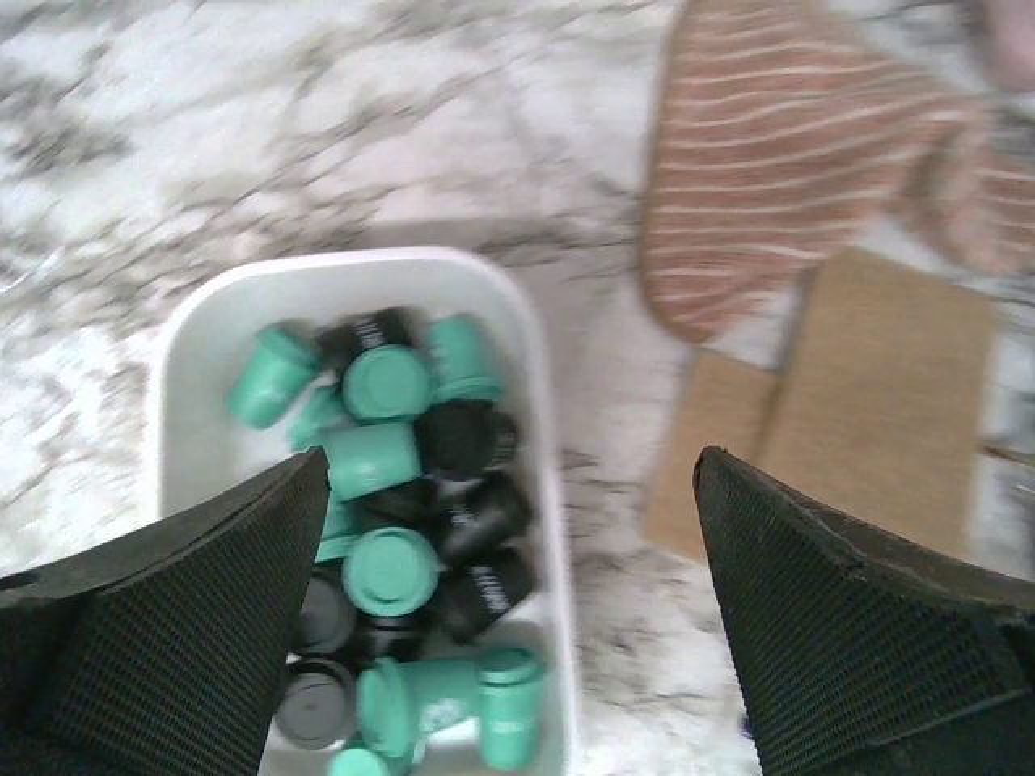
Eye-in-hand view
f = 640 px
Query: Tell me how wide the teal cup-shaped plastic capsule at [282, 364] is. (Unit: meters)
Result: 0.027m
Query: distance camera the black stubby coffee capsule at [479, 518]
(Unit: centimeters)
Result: 28.1cm
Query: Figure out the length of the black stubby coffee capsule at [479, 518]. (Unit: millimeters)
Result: 45mm
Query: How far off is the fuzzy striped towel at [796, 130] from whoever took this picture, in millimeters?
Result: 307mm
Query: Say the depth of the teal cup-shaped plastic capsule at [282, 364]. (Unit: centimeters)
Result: 29.3cm
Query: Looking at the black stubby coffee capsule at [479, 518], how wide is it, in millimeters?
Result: 28mm
